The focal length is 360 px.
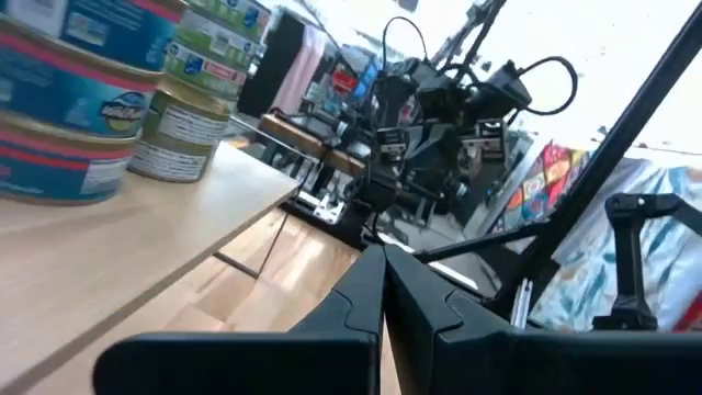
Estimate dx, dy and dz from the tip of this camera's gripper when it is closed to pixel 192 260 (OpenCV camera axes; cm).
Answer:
(-10.3, 1.6, 9.6)

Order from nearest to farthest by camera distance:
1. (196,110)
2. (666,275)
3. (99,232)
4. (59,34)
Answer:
1. (59,34)
2. (99,232)
3. (196,110)
4. (666,275)

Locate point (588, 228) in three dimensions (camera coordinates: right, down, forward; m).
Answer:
(2.154, 0.255, 3.225)

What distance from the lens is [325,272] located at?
58.9 cm

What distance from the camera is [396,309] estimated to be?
84 millimetres

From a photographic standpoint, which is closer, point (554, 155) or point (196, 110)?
point (196, 110)

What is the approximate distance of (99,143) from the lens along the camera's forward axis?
0.604 ft

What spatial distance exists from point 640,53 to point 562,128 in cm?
114.4

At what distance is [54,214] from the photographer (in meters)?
0.181

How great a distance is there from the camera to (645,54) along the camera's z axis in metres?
3.594

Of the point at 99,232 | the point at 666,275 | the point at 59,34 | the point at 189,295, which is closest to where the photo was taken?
the point at 59,34

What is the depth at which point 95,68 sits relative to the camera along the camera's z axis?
16.5cm

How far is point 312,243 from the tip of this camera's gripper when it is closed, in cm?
57.2

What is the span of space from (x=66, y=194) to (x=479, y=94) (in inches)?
18.29

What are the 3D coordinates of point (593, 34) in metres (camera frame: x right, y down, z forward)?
(2.566, -1.772, 3.744)

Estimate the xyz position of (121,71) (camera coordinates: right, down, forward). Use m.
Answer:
(-0.114, -0.064, 0.174)

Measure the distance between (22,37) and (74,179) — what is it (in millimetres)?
68

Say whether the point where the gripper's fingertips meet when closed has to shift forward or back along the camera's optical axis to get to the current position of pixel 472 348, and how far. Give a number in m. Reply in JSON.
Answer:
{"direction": "back", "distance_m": 0.063}

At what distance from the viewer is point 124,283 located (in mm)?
163

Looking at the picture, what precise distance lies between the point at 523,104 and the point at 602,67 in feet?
14.270

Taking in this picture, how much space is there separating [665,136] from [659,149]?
0.133 m

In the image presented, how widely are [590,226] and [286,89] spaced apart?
3894 mm

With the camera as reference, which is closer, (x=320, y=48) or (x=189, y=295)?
(x=189, y=295)

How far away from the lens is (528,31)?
3943 millimetres

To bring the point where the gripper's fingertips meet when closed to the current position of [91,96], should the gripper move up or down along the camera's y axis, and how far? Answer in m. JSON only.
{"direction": "up", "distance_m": 0.070}

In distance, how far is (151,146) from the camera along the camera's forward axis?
257 millimetres

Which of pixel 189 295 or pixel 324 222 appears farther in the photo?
pixel 324 222
